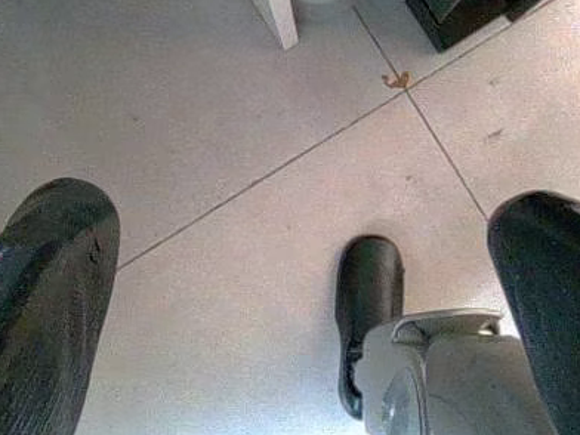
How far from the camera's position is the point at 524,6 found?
1.809ft

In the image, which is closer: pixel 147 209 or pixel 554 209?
pixel 554 209

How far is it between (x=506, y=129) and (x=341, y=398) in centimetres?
34.1

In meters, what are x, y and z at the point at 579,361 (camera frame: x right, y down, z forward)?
(0.038, 0.019, 0.081)

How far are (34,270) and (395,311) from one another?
1.930 ft

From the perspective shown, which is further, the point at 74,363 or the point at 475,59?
the point at 475,59

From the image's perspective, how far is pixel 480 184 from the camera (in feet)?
2.149

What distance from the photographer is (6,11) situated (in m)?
0.690

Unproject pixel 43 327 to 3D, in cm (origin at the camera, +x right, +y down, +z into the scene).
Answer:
(-2.9, 1.3, 6.9)

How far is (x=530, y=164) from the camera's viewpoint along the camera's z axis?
2.135 ft

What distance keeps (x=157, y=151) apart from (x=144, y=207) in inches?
2.60

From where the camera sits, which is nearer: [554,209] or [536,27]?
[554,209]

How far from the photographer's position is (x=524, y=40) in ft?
2.082

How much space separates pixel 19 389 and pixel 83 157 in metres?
0.663

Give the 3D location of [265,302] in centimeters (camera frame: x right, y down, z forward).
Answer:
(-2.8, 9.4, 67.8)

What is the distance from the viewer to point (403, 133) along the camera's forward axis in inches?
25.80

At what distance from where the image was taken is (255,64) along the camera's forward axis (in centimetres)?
66.1

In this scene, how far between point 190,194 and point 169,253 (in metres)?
0.072

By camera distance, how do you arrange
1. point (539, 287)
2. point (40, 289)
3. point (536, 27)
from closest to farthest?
point (40, 289) < point (539, 287) < point (536, 27)

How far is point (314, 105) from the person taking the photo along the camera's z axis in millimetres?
659

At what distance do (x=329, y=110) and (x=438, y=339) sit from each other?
1.215ft

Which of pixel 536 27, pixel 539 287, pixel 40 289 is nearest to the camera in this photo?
pixel 40 289

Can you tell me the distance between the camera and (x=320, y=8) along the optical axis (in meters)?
0.588
